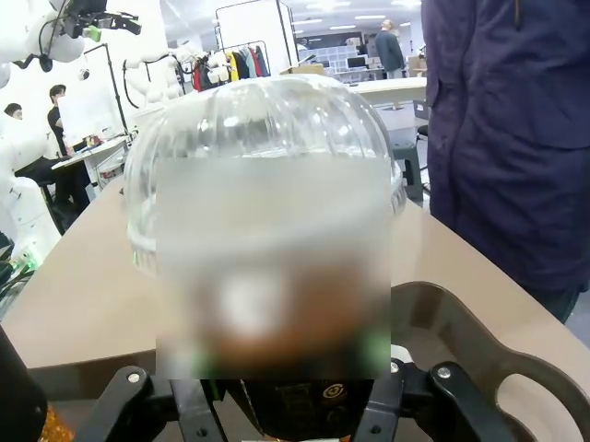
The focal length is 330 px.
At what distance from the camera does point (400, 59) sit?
210.09 inches

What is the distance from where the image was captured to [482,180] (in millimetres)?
355

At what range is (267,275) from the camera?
0.286 ft

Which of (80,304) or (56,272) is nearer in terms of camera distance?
(80,304)

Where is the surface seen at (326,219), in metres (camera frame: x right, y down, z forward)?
(0.008, -0.003, 0.085)

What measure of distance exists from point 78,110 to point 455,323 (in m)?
2.654

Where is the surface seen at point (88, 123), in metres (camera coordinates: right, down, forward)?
(-1.550, -0.790, 2.072)

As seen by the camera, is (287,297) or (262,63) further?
(262,63)

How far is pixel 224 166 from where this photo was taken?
85mm

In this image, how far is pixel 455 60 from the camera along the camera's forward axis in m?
0.339

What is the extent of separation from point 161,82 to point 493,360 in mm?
2678

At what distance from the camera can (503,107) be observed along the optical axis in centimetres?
30.0

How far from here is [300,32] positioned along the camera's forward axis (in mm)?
5022

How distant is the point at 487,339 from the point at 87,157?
2.740 metres

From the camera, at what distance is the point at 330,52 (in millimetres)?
5290

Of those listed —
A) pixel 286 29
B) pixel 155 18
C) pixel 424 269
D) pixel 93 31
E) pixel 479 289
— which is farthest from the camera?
pixel 286 29

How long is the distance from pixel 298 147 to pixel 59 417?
27.4 centimetres

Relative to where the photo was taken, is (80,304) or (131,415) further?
(80,304)

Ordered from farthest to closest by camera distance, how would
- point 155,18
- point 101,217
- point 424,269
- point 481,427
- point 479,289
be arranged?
point 155,18
point 101,217
point 424,269
point 479,289
point 481,427

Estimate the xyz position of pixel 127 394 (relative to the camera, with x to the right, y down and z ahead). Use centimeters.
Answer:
(-5.2, 5.1, 8.5)

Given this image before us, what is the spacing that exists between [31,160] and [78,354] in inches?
28.79

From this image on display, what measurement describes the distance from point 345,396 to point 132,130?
2.862 m

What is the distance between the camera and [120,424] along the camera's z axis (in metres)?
0.076
